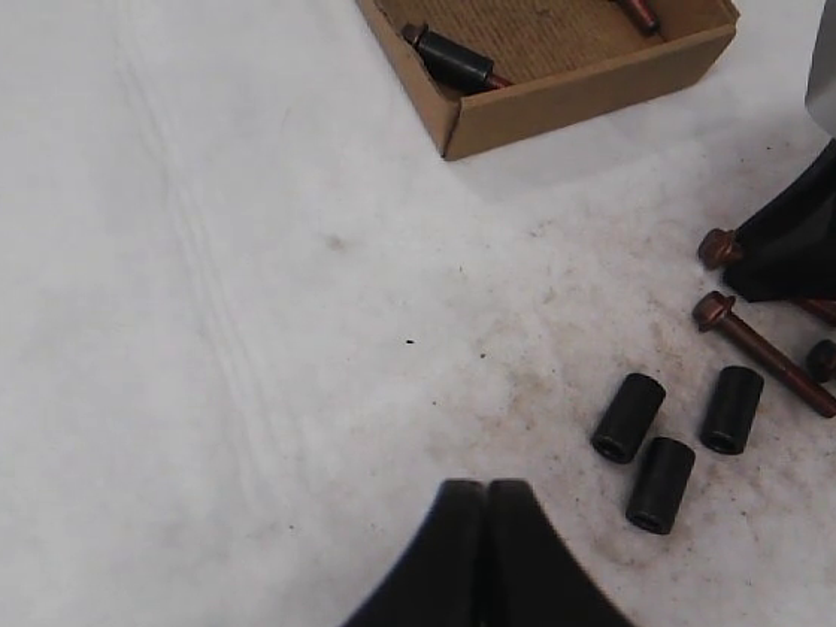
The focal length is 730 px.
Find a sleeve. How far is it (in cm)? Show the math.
Position in the image: (733, 409)
Opposite edges: (718, 451), (745, 367)
Apparent size = sqrt((745 - 718)**2 + (451 - 367)**2) = 88 px
True size ~ 3.7 cm
Depth = focal length * true size / apparent size = 730 * 3.7 / 88 = 30.7 cm
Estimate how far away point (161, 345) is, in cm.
28.2
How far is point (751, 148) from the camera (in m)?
0.379
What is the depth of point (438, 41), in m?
0.346
